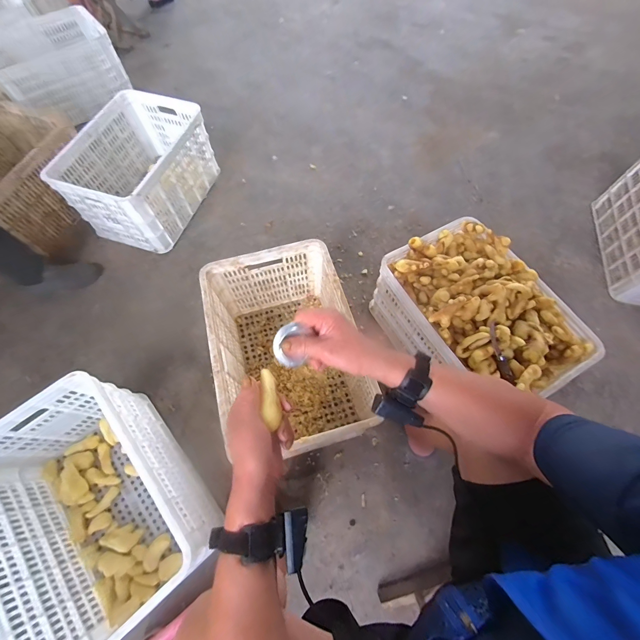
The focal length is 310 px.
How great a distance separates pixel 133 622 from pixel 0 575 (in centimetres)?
31.2

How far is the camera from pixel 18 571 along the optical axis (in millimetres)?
616

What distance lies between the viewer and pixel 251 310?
3.484 ft

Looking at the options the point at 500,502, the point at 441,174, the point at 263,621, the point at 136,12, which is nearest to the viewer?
the point at 263,621

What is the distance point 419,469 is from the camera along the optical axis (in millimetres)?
867

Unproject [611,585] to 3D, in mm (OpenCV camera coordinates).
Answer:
(200, 182, 210)

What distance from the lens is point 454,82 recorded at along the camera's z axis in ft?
5.048

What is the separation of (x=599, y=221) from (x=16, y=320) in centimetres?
221.4

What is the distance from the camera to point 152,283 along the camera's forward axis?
3.660 ft

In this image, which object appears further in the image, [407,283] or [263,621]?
[407,283]

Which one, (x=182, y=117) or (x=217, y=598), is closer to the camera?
(x=217, y=598)

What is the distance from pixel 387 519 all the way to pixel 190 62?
2.217 m

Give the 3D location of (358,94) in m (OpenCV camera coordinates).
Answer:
(0.186, -1.092, 1.483)

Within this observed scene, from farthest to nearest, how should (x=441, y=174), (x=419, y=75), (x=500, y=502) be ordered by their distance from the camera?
(x=419, y=75)
(x=441, y=174)
(x=500, y=502)

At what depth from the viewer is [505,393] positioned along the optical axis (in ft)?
1.275

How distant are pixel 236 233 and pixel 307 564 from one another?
110.2 centimetres

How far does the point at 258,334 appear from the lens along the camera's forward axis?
1027 millimetres

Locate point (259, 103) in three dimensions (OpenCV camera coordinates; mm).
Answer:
(-306, -1104, 1564)

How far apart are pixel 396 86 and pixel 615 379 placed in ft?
5.307

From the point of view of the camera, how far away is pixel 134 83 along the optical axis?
149.0 centimetres

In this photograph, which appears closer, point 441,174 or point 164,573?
point 164,573

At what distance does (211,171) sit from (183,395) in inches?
35.62

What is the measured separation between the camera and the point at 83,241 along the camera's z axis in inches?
47.01
